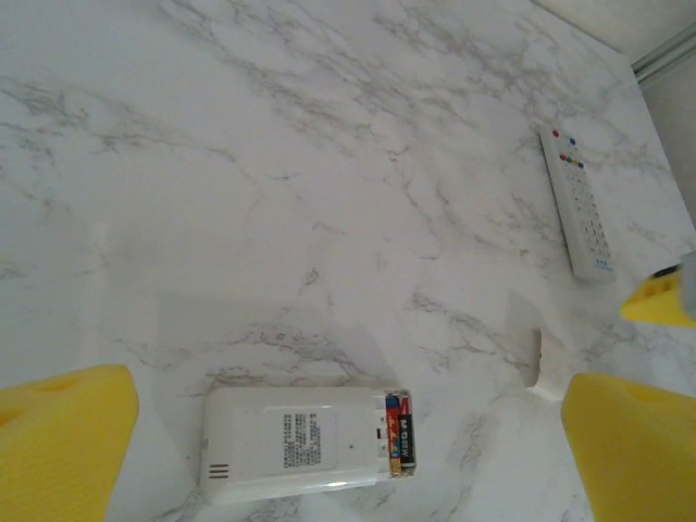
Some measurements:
Q1. distance from camera to the remote @ (294, 444) in cm? Digits only.
A1. 21.8

Q2. distance from camera to the counter @ (272, 162) in cm? Digits only.
A2. 28.9

Q3. distance from camera to the batteries @ (398, 435) in cm? Digits only.
A3. 25.5

Q4. distance from camera to the spot at pixel (67, 89) in cm? Digits only.
A4. 23.6

Q5. distance from camera to the spot at pixel (140, 474) in cm? Digits only.
A5. 19.6

